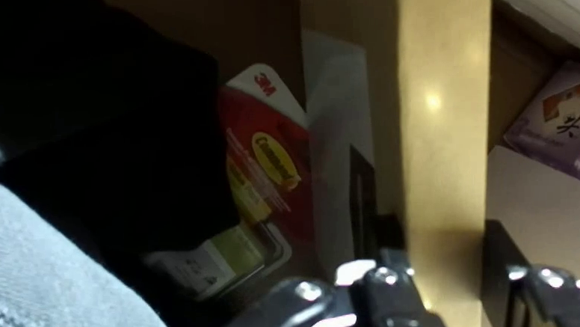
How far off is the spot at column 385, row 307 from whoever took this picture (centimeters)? In camera coordinates, the spot at column 385, row 307 has a depth of 11.0 centimeters.
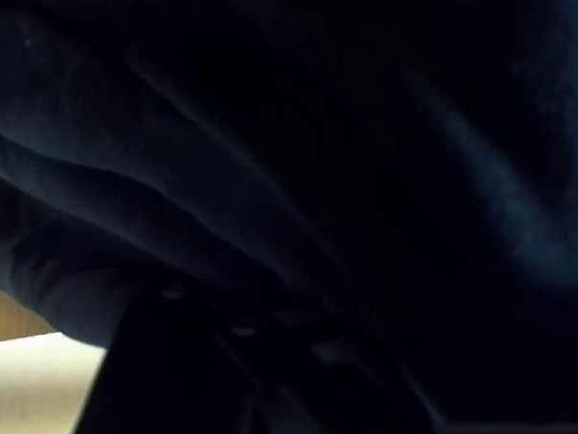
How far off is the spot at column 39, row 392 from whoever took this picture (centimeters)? In camera coordinates, the spot at column 39, row 392 has a depth of 51.3 centimeters.
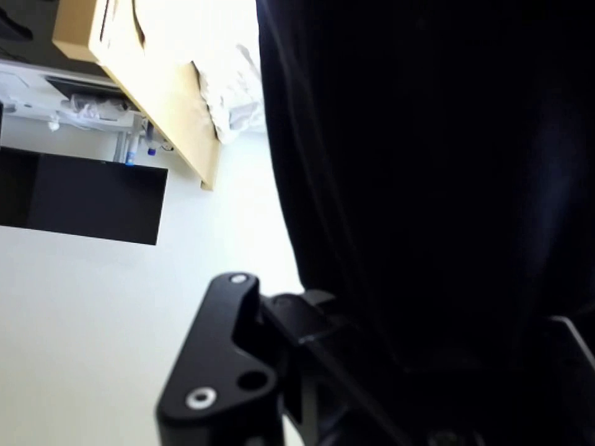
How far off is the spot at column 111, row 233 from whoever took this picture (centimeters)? In camera coordinates, the spot at column 111, row 233 has a depth of 211.3 centimeters.
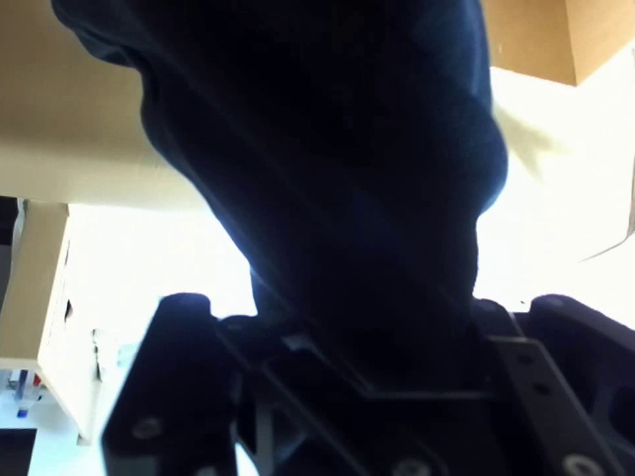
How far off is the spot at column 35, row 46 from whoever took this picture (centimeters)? In camera coordinates, the spot at column 35, row 46 has a depth of 48.2 centimeters.
